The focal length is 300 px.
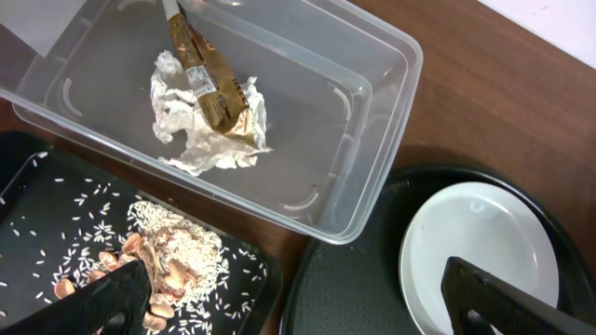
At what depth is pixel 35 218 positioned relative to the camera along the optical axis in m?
0.269

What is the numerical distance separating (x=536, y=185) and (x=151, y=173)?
455 mm

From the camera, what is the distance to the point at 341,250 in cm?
31.6

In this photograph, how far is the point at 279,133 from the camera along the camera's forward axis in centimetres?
32.6

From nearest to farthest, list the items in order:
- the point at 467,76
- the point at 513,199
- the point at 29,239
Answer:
the point at 29,239, the point at 513,199, the point at 467,76

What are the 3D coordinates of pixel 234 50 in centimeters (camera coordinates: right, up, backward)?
(-7.2, 13.1, -33.4)

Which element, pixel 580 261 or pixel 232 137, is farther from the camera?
pixel 580 261

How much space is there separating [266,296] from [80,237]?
17.9cm

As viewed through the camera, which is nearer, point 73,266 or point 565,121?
point 73,266

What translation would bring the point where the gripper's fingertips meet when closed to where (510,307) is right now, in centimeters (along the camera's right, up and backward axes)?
(4.8, 0.3, 2.9)

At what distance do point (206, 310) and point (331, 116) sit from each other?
0.235m

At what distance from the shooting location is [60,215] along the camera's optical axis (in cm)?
27.2

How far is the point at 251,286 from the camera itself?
29.4 cm

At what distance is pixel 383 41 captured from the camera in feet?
0.885

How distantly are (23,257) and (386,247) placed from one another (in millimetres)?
340

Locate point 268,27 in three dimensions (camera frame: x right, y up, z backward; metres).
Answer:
(-0.034, 0.156, -0.334)

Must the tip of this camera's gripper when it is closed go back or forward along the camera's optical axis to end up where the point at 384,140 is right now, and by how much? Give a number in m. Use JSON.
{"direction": "forward", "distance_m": 0.159}

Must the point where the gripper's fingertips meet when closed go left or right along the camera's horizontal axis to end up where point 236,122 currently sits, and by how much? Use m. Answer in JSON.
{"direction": "left", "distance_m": 0.055}

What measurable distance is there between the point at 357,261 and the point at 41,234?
0.298 meters

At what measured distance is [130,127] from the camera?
0.299m

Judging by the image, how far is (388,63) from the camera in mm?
292

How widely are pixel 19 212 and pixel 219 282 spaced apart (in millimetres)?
189

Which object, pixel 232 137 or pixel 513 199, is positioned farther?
pixel 513 199

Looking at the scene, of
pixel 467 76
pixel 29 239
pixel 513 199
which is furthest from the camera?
pixel 467 76

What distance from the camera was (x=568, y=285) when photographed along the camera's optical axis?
1.146 feet

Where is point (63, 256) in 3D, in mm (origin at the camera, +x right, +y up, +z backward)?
(-210, -79, -267)

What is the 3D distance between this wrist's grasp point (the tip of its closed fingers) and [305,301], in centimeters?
22.8
